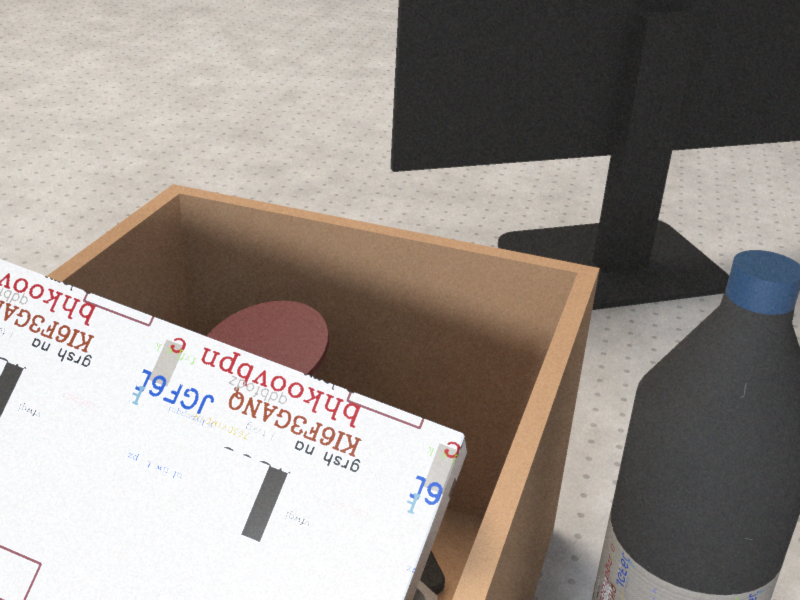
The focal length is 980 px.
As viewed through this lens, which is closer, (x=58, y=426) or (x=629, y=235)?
(x=58, y=426)

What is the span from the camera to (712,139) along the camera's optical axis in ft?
3.411

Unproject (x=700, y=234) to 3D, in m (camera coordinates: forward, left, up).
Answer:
(1.169, -0.357, 0.078)

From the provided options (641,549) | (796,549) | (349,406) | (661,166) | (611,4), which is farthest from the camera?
(661,166)

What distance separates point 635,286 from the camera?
3.382 feet

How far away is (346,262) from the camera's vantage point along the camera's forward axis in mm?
660

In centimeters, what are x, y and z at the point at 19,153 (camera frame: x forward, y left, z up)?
(127.3, 49.2, 19.0)

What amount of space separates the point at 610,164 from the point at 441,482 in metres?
0.693

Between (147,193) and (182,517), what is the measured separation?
858 millimetres

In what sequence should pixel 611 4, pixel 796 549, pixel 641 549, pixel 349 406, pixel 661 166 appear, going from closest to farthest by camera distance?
pixel 349 406 < pixel 641 549 < pixel 796 549 < pixel 611 4 < pixel 661 166

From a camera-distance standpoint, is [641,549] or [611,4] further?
[611,4]

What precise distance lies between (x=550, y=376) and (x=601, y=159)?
90.3cm

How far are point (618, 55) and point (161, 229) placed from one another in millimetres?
510

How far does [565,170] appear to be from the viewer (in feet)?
4.323

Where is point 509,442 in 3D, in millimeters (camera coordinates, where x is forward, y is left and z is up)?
(687, -76, -99)

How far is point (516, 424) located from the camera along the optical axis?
2.223 feet

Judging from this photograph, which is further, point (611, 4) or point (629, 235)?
point (629, 235)

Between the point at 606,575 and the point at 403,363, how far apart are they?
222mm

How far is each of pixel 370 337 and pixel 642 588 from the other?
267mm

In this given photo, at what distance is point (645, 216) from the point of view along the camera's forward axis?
1.031 m

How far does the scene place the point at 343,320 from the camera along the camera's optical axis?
0.683 meters

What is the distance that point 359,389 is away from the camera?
0.708 meters

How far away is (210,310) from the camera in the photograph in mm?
718
